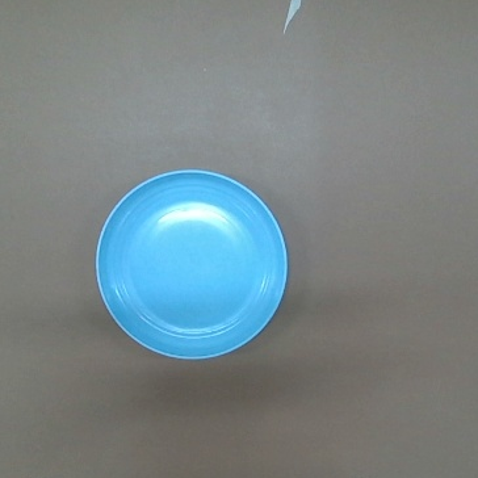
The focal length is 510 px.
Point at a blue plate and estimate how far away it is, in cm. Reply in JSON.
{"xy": [193, 263], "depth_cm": 54.4}
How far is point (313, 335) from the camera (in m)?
0.57
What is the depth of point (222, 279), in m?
0.55
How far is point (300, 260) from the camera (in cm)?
55.5
